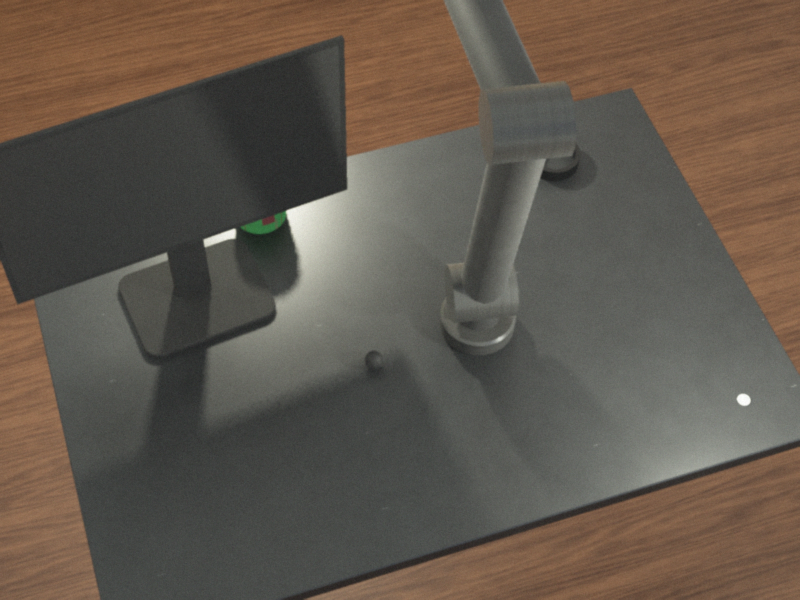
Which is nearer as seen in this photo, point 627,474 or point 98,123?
point 98,123

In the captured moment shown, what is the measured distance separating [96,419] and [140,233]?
296 millimetres

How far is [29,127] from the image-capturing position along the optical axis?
138.56 inches

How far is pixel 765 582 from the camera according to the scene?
9.322 ft

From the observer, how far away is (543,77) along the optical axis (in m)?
3.656

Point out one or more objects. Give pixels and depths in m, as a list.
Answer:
- monitor (176, 192): 1.929 m

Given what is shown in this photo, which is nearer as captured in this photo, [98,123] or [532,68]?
[532,68]

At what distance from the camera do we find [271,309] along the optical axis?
84.14 inches

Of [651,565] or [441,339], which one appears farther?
[651,565]

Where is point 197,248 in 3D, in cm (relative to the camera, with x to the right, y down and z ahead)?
(-31.2, -7.9, 206.8)

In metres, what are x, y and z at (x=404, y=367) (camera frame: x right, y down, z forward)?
(0.007, 0.105, 2.093)

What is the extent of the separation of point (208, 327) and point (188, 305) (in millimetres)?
54

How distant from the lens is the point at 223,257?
2193mm

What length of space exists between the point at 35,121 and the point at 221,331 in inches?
65.20

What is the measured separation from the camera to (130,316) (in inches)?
83.70

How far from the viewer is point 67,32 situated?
3.718 m

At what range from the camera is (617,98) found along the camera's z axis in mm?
2422

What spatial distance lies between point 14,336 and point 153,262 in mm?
1089
